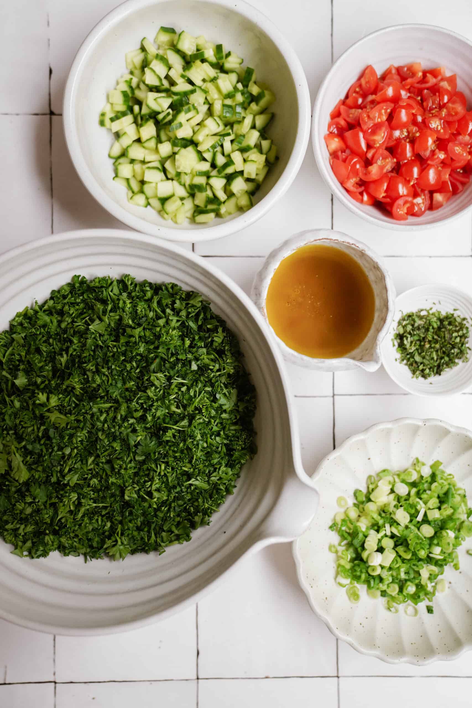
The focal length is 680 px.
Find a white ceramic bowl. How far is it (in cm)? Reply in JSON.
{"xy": [376, 280], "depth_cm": 49.2}
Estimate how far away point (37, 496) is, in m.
0.433
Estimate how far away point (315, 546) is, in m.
0.517
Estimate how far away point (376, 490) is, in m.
0.518
